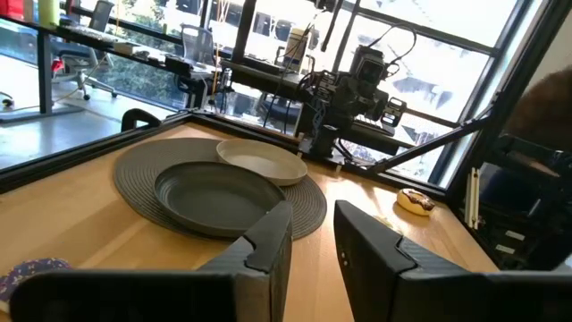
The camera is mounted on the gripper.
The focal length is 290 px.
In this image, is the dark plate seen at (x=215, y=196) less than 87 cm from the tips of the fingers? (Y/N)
Y
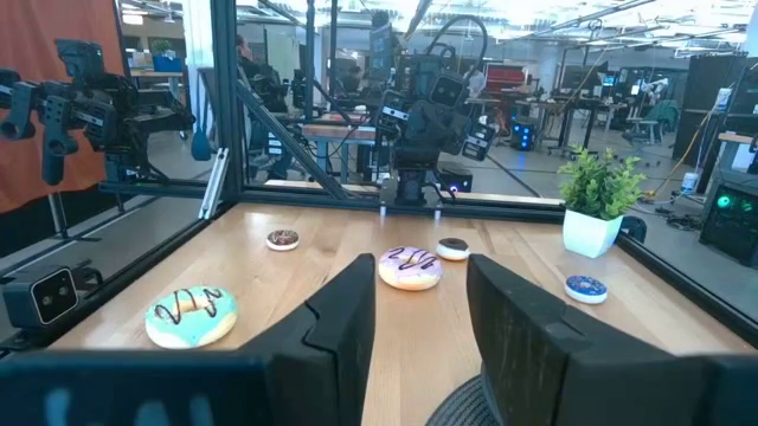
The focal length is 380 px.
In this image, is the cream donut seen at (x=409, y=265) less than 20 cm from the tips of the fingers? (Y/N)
N
